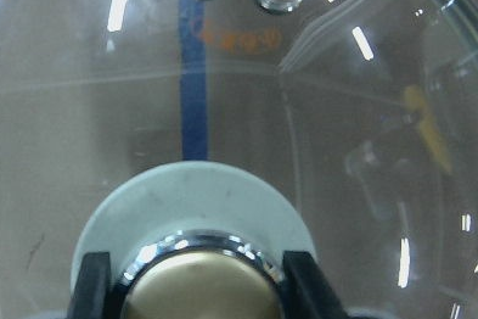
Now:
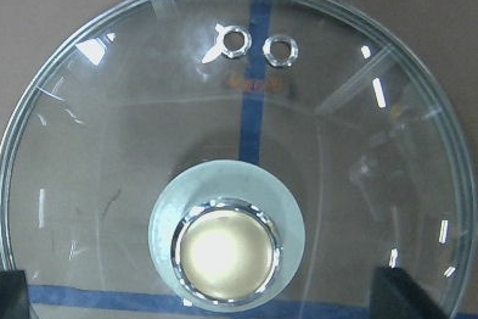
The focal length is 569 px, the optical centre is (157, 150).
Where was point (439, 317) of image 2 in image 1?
on the gripper
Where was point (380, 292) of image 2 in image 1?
on the gripper
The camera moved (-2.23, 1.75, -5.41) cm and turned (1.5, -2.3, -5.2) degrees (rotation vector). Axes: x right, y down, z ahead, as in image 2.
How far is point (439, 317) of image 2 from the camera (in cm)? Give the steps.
Same point in image 1: it moves with the camera, so can't triangulate
Estimated depth ~ 11.8 cm
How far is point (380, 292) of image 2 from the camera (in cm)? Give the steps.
Same point in image 1: it moves with the camera, so can't triangulate
Estimated depth ~ 13.8 cm
